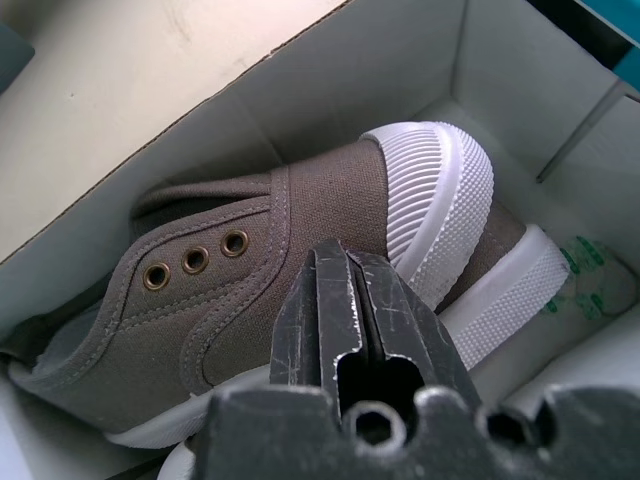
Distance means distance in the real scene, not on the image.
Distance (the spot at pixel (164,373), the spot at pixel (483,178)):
11 cm
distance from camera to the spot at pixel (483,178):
11 cm
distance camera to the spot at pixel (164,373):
11 cm
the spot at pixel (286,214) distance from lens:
11 cm
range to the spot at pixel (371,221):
11 cm
